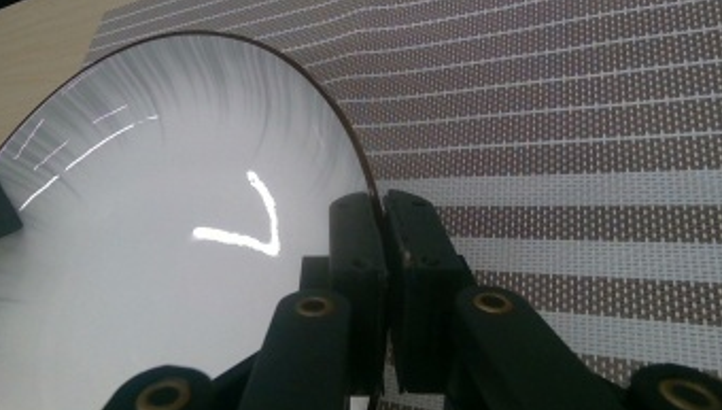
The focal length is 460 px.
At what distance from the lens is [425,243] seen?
8.5 cm

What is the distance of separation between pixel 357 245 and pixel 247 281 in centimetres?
9.5

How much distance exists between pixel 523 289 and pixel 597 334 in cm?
2.4

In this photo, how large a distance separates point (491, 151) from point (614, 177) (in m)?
0.041

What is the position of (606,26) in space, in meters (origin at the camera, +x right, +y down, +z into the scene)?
(0.091, -0.067, 0.175)

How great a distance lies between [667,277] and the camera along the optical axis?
13.9 cm

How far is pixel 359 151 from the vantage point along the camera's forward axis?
13.3 cm

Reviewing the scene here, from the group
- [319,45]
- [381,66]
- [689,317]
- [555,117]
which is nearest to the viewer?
[689,317]

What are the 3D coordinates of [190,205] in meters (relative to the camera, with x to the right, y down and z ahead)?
(-0.069, 0.000, 0.183)

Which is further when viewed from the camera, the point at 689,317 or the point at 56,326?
the point at 56,326

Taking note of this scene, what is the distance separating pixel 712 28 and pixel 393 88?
0.371 feet

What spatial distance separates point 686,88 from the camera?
0.156m

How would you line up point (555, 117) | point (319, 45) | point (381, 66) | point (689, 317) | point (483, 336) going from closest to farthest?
1. point (483, 336)
2. point (689, 317)
3. point (555, 117)
4. point (381, 66)
5. point (319, 45)

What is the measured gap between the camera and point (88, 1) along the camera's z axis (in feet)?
1.198

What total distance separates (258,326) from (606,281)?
11.4cm

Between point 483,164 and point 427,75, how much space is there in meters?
0.051

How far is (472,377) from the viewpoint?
6.8cm

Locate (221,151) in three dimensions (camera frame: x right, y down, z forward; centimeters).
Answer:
(-5.5, -2.1, 18.0)

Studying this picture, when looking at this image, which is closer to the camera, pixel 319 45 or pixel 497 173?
pixel 497 173

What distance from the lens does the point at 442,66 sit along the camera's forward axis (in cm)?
19.8

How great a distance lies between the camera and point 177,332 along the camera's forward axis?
17.4 centimetres

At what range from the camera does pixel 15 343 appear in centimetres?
17.8

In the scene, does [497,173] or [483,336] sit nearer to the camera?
[483,336]
